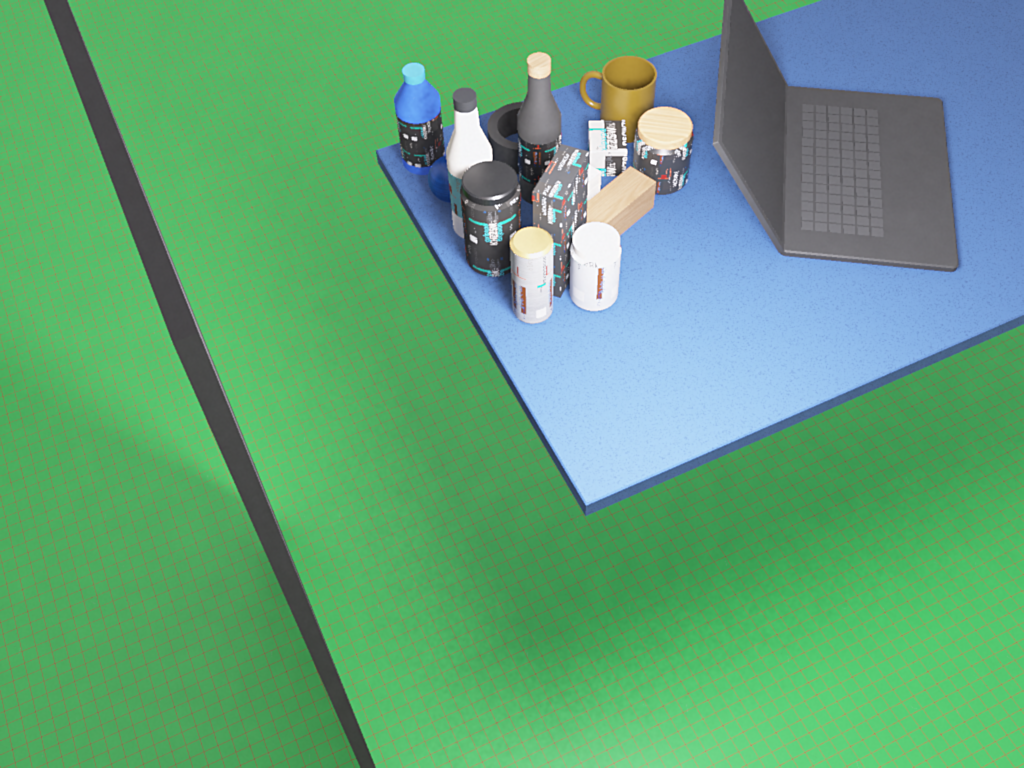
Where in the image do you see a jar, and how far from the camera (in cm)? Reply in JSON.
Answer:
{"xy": [594, 266], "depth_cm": 141.6}

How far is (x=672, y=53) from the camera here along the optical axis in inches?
70.89

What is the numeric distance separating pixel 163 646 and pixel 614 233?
1302mm

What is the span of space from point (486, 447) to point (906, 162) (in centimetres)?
111.1

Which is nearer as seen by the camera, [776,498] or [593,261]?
[593,261]

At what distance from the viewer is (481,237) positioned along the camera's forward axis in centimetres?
146.5

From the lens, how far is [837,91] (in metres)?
1.72

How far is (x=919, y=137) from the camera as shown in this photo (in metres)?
1.65

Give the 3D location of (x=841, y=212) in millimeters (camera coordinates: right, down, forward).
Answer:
(461, -240, 1568)

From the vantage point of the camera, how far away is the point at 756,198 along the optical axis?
1.47 m

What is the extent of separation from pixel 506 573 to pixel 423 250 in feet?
2.96

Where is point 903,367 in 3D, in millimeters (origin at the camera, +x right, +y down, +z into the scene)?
(498, -21, 1427)

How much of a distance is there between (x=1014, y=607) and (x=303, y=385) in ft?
5.07

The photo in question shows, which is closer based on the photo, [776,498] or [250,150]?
[776,498]

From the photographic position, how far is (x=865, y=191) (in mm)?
1590

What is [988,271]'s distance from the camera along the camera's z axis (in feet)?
4.96

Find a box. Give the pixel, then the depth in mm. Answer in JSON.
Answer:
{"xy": [607, 147], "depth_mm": 1606}

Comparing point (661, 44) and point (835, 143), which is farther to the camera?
point (661, 44)

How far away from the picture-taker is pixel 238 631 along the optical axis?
218.5cm
